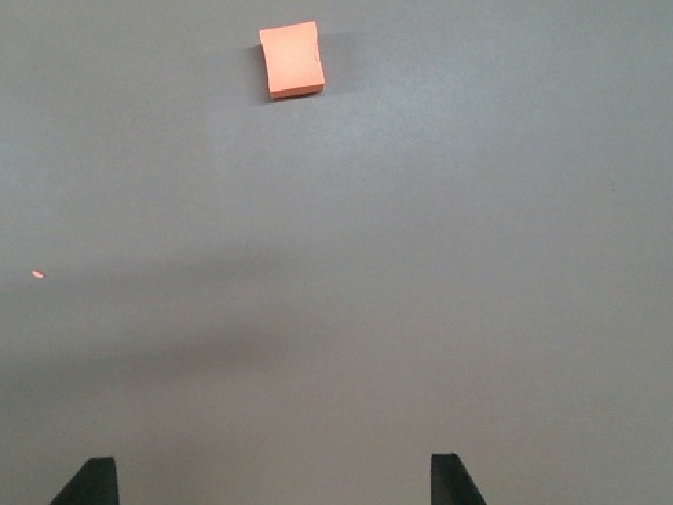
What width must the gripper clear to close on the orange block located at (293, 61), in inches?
2 inches
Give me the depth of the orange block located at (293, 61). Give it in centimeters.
About 56 centimeters.
